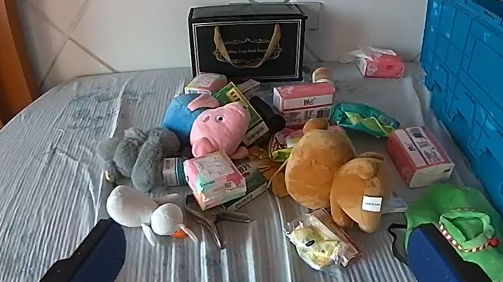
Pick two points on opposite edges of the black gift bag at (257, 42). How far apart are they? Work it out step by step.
Physical span: about 28.0 cm
Edge pixels: (189, 44), (303, 42)
Apparent span = sqrt((303 - 189)^2 + (44 - 42)^2) = 114 px
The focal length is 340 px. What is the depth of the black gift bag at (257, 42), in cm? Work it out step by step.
Distance = focal length * physical span / apparent span = 340 * 28.0 / 114 = 83.5 cm
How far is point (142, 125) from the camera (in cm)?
72.0
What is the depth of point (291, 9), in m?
0.83
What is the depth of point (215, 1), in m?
0.88
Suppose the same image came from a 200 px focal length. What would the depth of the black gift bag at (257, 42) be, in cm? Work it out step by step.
Distance = focal length * physical span / apparent span = 200 * 28.0 / 114 = 49.1 cm
